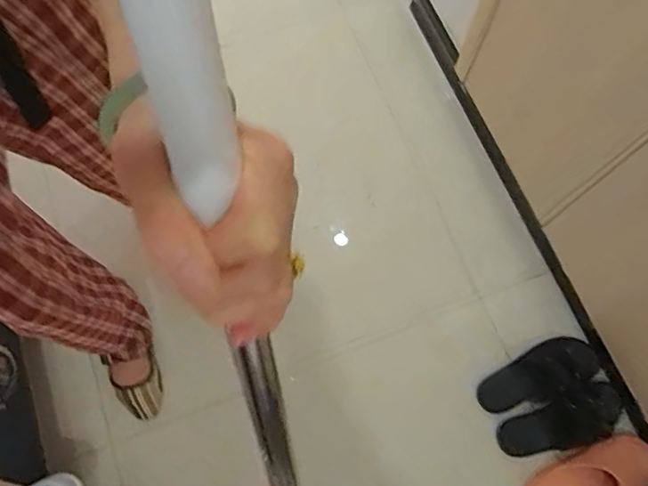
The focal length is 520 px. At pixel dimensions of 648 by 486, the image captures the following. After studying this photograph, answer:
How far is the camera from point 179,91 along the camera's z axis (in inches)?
7.01

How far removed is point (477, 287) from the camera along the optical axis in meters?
1.101

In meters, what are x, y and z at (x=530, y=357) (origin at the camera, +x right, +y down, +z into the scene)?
(0.410, 0.227, 1.039)

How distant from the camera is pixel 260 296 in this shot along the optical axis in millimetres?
219

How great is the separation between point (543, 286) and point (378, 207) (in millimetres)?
380

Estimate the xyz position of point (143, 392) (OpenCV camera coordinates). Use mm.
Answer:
(-340, 281, 988)

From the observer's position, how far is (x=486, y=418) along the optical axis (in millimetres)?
1008

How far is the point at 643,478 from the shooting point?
940mm

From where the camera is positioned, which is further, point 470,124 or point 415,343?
point 470,124

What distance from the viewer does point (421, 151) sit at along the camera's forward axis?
3.896ft

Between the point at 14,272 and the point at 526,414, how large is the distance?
900mm

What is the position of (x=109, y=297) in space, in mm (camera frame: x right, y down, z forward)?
(-329, 84, 802)

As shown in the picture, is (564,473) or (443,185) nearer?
(564,473)

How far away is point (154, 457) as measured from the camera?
40.63 inches

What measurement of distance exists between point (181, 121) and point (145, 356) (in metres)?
0.905

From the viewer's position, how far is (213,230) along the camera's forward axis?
0.200m

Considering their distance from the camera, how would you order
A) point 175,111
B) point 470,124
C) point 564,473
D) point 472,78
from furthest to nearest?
point 470,124, point 472,78, point 564,473, point 175,111

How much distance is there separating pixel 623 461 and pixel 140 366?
90.8 centimetres

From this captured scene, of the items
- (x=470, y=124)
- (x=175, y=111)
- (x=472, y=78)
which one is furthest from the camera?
(x=470, y=124)

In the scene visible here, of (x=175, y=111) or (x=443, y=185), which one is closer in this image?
(x=175, y=111)

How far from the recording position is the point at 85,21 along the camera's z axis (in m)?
0.604

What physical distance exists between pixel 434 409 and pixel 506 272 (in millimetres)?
323

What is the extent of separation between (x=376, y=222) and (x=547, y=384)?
0.471 metres
